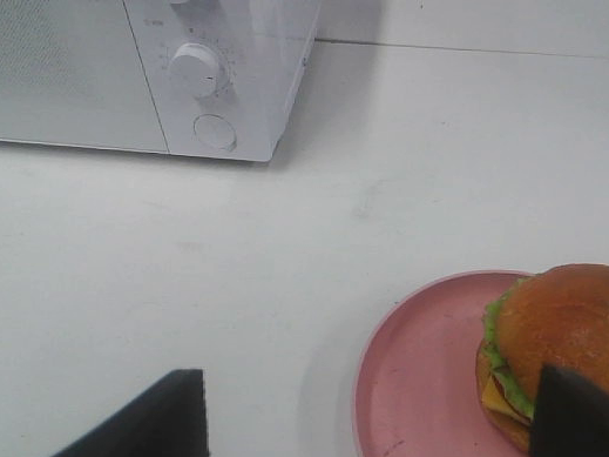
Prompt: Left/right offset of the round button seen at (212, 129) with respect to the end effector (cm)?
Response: 12.5 cm to the left.

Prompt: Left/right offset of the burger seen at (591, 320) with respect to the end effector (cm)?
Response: 11.8 cm to the right.

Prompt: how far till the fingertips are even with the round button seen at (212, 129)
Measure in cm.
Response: Approx. 41.1 cm.

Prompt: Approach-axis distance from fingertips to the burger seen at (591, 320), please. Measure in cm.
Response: Around 16.7 cm forward.

